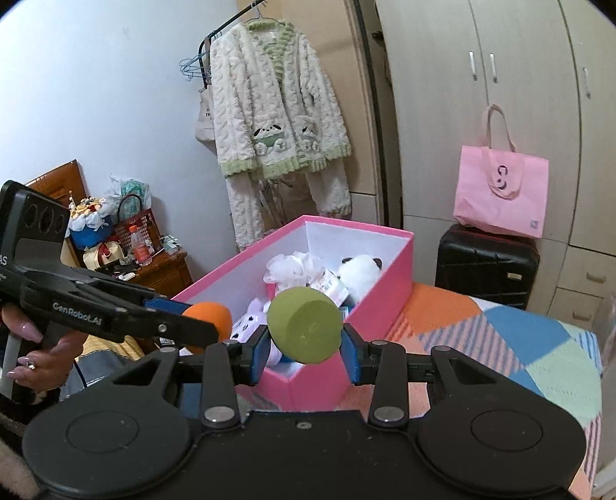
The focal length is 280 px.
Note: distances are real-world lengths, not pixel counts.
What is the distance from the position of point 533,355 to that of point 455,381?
352 mm

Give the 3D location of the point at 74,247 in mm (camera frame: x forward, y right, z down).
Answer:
(969, -1013, -87)

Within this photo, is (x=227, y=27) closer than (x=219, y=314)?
No

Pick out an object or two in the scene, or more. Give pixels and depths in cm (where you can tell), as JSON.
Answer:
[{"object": "pink tote bag", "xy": [502, 192], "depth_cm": 71.8}, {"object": "white panda plush", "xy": [359, 275], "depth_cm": 39.9}, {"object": "cluttered wooden nightstand", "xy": [161, 269], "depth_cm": 108.4}, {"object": "white mesh puff", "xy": [294, 265]}, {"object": "patchwork blanket", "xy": [512, 338], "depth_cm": 31.5}, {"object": "black suitcase", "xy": [487, 265], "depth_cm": 76.1}]

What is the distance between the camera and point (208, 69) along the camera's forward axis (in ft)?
3.88

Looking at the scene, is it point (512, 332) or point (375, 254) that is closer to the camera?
point (512, 332)

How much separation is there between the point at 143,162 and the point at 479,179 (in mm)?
1469

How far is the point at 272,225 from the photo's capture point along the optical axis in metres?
1.58

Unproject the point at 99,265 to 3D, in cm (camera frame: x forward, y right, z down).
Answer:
(100.7, -87.1, -0.8)

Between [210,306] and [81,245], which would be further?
[81,245]

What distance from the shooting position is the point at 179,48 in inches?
43.43

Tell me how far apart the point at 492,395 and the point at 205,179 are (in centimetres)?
165.0

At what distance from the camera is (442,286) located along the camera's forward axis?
90.5 cm

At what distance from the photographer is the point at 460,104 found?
0.75 meters

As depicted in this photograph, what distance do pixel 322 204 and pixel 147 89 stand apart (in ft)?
3.60

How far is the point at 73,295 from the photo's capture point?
0.401ft

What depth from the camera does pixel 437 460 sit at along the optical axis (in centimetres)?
3.8

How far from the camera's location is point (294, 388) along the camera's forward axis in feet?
0.71
